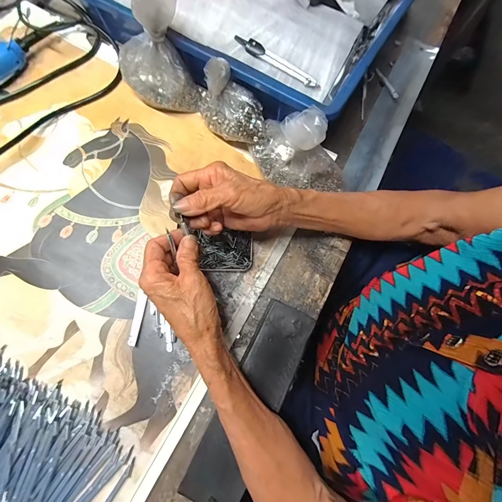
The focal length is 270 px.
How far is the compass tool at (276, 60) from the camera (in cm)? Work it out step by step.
Edges: (234, 35), (316, 88)
Physical size across the view: about 11.5 cm
Size in the image = sqrt((316 - 234)^2 + (88 - 35)^2) = 98 px
Depth = focal length * physical size / size in the image = 270 * 11.5 / 98 = 31.7 cm
